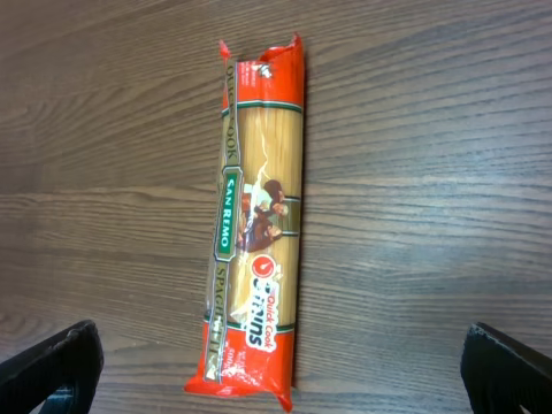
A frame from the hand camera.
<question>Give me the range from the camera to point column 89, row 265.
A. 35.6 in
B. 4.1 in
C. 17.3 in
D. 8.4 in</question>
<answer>C</answer>
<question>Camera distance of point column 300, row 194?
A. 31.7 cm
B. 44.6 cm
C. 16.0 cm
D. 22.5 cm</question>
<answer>A</answer>
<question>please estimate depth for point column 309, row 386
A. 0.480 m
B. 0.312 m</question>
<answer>B</answer>
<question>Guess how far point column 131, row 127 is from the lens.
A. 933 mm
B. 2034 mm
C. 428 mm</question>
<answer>C</answer>
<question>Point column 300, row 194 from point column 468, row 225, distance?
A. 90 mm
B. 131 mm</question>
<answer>B</answer>
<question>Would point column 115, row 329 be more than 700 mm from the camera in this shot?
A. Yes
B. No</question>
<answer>B</answer>
